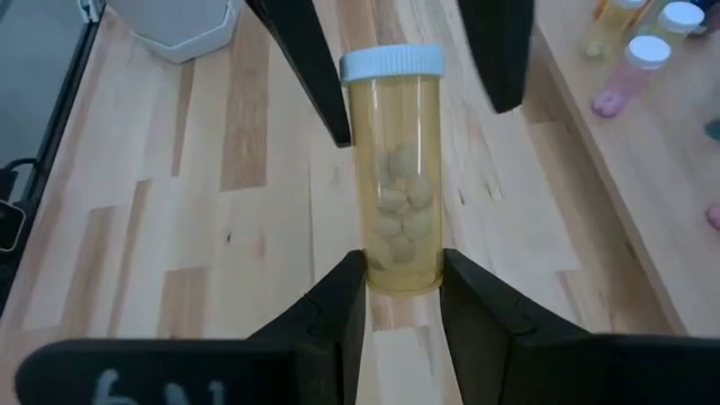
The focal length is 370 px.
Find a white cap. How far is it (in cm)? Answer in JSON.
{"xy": [403, 60], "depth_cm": 8.2}
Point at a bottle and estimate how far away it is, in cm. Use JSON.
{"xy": [648, 52], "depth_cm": 25.6}
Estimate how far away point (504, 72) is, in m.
0.091
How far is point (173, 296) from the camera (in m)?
0.310
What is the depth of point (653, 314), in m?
0.277
